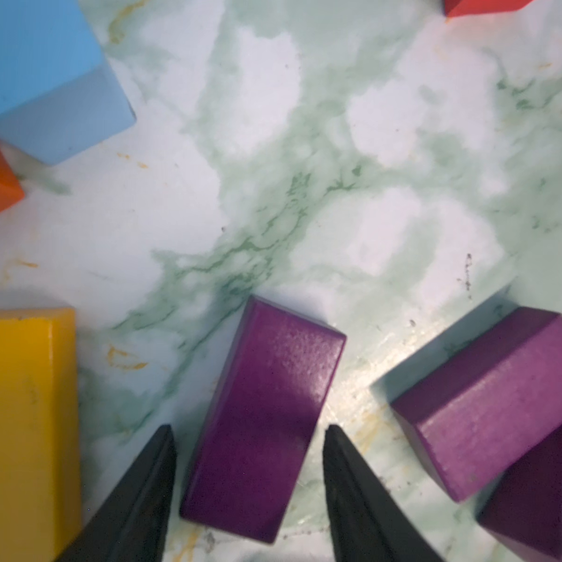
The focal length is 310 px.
gripper opening for the brick bar seen at (265, 388): 3.1 centimeters
the brick bar seen at (265, 388) distance from viewpoint: 8.9 centimeters
